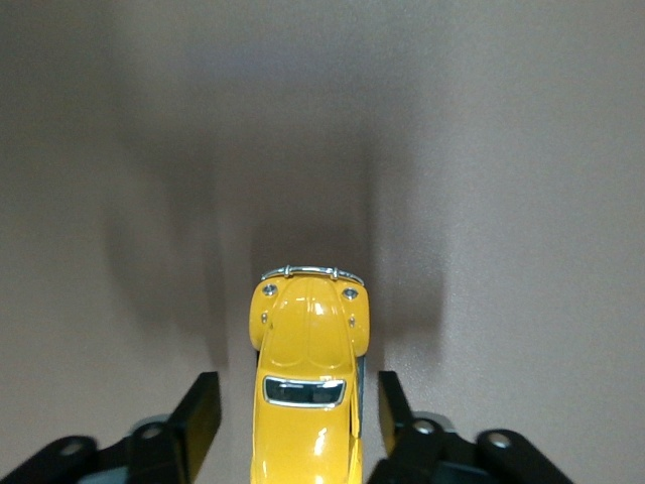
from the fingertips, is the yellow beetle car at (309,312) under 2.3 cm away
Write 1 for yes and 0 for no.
0
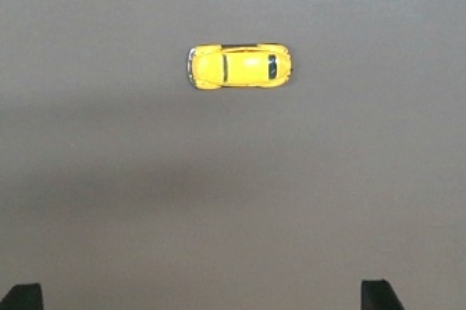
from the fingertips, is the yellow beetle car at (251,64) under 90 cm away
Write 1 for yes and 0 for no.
1
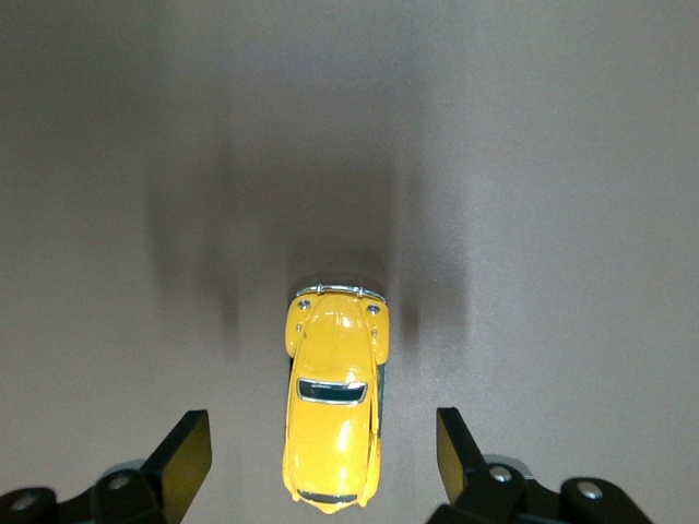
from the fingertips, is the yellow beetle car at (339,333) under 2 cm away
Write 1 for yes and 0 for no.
0
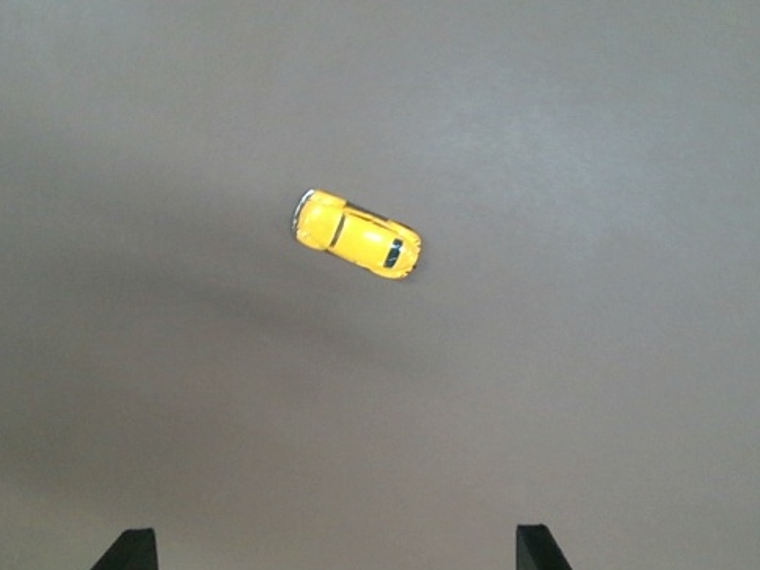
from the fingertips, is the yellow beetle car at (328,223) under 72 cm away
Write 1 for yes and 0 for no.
1
